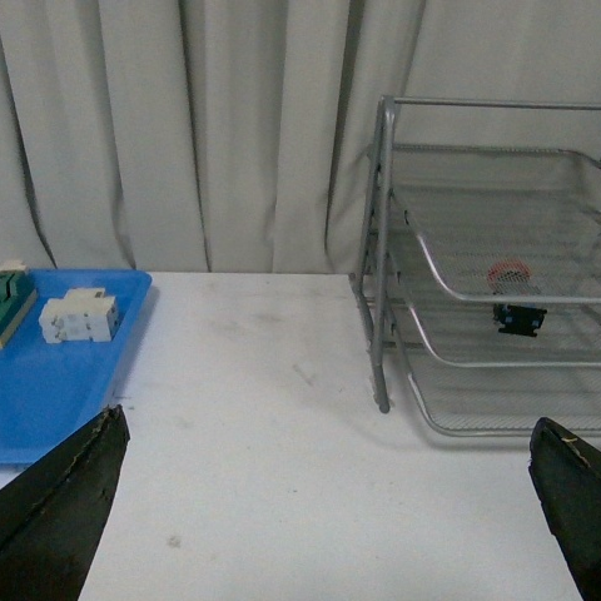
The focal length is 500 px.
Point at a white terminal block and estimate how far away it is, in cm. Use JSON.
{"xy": [82, 316], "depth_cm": 54.6}
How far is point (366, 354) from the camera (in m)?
0.565
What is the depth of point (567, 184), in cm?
64.6
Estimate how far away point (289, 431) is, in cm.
46.4
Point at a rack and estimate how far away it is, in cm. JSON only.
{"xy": [544, 318], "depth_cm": 62.3}
